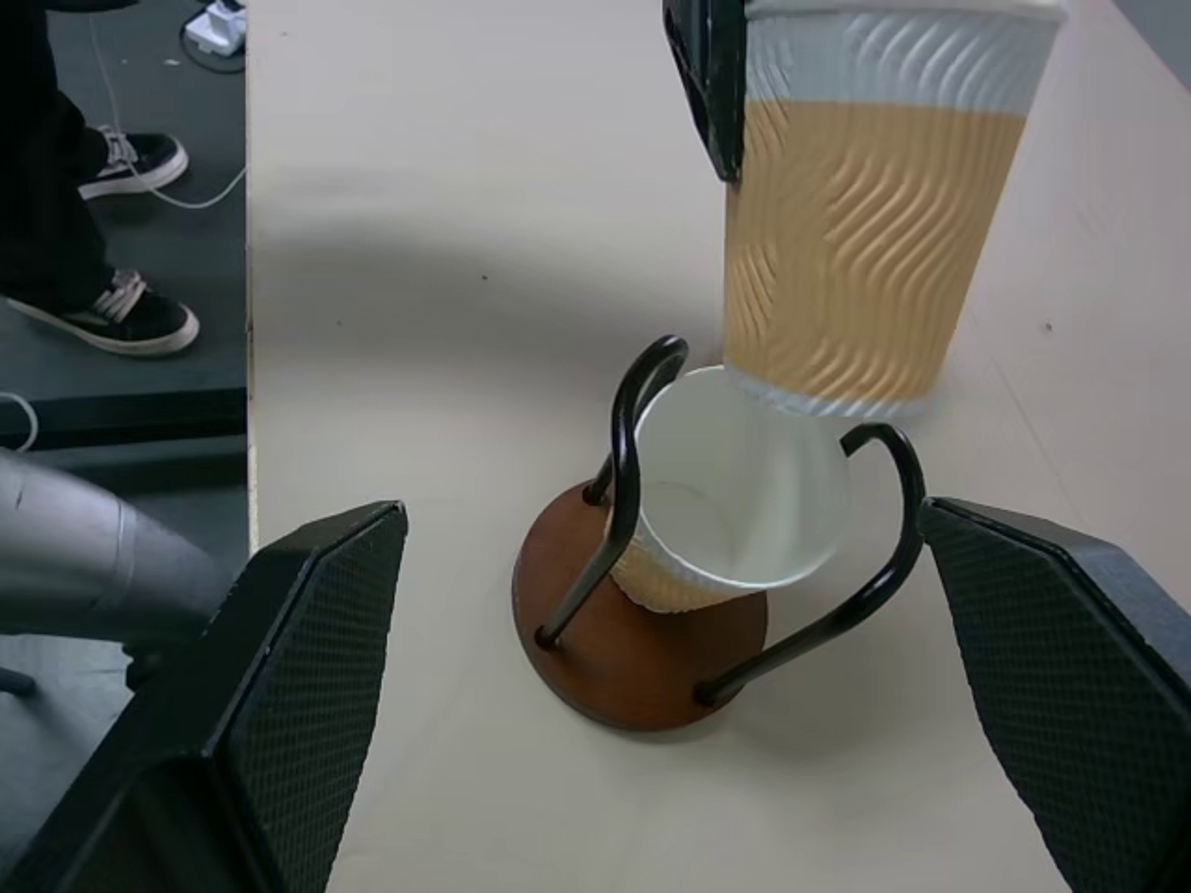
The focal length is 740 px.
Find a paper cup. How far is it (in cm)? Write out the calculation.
Location: (883, 112)
Endpoints: (733, 186), (992, 214)
Size in the image = √((992 - 733)² + (214 - 186)²) = 261 px
Physical size ≈ 5.7 cm
Depth = focal length · physical size / size in the image = 740 · 5.7 / 261 = 16.2 cm
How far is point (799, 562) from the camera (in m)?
0.236
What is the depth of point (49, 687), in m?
0.858
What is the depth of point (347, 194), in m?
0.371
